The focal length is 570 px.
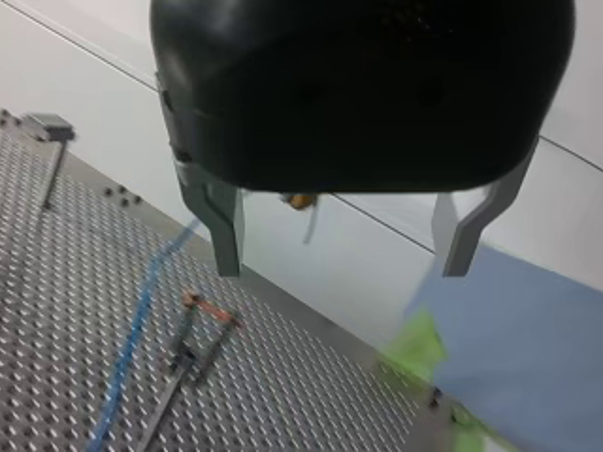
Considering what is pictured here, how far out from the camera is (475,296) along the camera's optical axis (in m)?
1.023

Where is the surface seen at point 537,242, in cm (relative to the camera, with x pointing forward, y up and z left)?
(120.9, -3.4, -49.6)

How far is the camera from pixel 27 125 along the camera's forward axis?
63.0 centimetres

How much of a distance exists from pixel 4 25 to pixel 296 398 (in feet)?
4.393

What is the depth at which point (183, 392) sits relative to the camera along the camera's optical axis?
0.526m

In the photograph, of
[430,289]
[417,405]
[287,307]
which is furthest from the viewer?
[430,289]

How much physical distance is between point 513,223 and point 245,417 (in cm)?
86.8

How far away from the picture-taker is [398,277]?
1192 mm

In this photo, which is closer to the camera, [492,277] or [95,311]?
[95,311]

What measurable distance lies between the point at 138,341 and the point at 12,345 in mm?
115

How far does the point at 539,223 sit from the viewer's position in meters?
1.201

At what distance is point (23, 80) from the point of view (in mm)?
1484

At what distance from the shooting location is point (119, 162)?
1420 millimetres

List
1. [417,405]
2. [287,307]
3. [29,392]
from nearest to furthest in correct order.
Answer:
[29,392] < [417,405] < [287,307]

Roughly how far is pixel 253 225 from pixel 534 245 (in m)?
0.601

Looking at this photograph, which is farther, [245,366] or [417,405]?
[417,405]

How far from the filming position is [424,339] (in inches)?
29.80

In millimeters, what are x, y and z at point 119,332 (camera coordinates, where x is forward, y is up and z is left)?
(556, -104, 178)

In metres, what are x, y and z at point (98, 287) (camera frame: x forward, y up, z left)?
(0.609, -0.065, 0.216)

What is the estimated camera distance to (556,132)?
1130 millimetres

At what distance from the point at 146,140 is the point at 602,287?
1066 millimetres

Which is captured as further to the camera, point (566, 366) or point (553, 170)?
point (553, 170)

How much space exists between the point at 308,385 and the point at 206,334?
12.4cm
